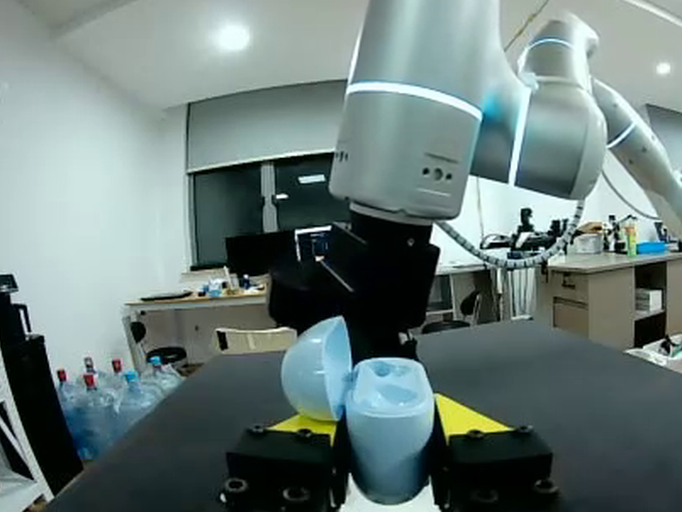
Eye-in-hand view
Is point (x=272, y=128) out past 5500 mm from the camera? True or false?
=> false
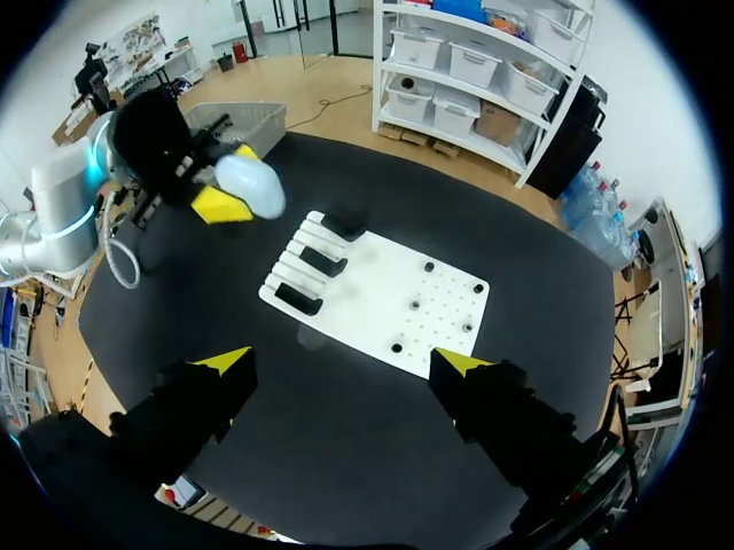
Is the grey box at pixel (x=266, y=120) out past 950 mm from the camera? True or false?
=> false
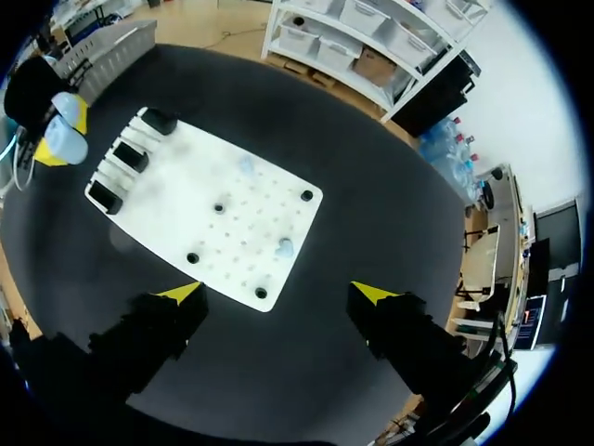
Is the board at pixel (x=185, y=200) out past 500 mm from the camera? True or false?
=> false
